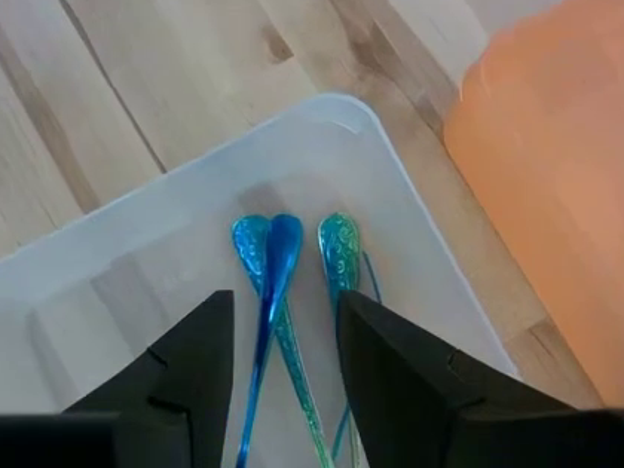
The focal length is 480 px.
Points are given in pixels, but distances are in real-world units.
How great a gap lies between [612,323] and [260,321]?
0.16 metres

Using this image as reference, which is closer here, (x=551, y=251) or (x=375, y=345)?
(x=375, y=345)

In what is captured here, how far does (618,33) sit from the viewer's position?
0.26 meters

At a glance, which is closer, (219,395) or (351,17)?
(219,395)

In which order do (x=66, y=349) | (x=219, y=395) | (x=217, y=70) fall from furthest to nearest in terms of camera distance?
(x=217, y=70)
(x=66, y=349)
(x=219, y=395)

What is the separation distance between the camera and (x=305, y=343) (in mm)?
226

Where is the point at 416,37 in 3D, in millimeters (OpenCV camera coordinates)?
(52, -98, 250)

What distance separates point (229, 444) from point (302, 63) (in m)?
0.19

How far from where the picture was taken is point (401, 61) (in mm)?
248

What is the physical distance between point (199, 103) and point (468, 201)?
0.457 feet

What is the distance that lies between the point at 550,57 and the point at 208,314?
0.778 ft

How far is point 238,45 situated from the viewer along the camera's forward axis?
24.2cm

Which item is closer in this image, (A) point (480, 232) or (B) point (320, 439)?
(B) point (320, 439)

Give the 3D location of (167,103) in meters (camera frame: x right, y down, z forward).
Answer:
(-0.073, -0.066, 0.236)

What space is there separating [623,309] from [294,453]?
0.543 ft

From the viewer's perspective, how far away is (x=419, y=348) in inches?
3.16

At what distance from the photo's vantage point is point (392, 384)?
8.0cm

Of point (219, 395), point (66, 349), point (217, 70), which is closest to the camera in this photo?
point (219, 395)

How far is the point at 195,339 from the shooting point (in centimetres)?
7.8

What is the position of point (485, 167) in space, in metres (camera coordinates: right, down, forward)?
(0.082, -0.032, 0.245)

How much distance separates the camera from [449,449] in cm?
6.5

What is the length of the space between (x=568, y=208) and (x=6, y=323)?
0.903 feet

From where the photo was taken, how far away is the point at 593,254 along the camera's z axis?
244mm
